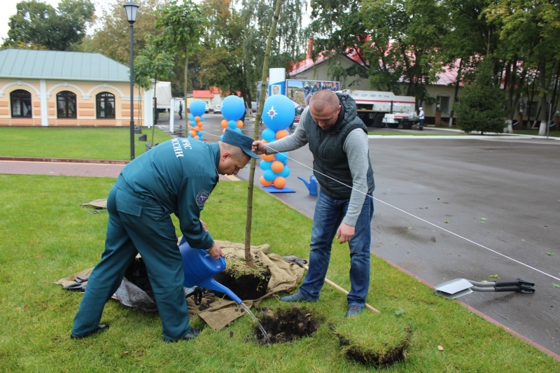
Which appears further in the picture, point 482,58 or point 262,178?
point 482,58

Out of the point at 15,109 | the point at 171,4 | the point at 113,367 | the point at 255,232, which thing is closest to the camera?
the point at 113,367

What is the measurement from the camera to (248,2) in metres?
39.0

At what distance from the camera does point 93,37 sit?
45219mm

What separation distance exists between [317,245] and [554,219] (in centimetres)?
551

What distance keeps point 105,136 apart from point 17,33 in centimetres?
3867

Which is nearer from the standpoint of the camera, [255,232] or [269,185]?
[255,232]

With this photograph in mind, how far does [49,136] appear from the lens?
21.7 metres

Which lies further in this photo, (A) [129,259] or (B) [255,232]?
(B) [255,232]

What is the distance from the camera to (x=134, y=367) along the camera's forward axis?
2.88m

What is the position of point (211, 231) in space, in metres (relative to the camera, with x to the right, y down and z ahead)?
(-0.94, 0.61, 5.90)

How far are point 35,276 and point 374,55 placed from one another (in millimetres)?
37544

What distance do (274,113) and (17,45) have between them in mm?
52261

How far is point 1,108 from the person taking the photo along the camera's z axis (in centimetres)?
2881

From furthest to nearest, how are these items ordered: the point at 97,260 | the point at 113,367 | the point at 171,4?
the point at 171,4 → the point at 97,260 → the point at 113,367

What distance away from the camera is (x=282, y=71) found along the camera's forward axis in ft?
73.6

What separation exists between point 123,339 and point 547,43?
3115cm

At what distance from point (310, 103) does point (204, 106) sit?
52.0 feet

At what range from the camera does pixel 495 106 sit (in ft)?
92.3

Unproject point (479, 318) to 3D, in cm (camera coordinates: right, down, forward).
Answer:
(170, 112, 366)

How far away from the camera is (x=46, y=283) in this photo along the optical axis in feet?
13.4

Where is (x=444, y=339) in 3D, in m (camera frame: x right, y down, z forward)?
(1.26, 1.18, 3.32)

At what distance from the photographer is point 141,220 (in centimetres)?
291
